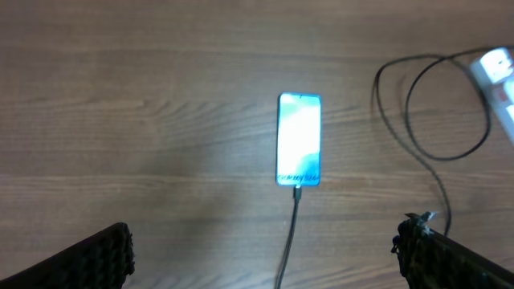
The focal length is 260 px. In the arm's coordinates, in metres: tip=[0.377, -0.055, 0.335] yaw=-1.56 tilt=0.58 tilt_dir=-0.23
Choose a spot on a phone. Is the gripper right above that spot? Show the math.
Phone: pixel (299, 137)
Where the gripper would land: (224, 186)
Error right in the picture ≈ 0.125 m
Error up in the picture ≈ 0.084 m
Picture right, in the arm's axes = (cos(yaw), sin(yaw)) = (cos(-1.56), sin(-1.56)) = (0.011, -1.000)
Picture up, in the arm's axes = (-sin(yaw), cos(yaw)) = (1.000, 0.011)
Move = error right · picture right + error up · picture up = 0.125 · (0.011, -1.000) + 0.084 · (1.000, 0.011) = (0.085, -0.124) m
Target = tip + move = (0.377, -0.055) + (0.085, -0.124) = (0.462, -0.179) m
Distance to move = √(0.085² + (-0.124)²) = 0.150 m
Lined up (within 0.02 m)? 0.150 ≥ 0.02, so no
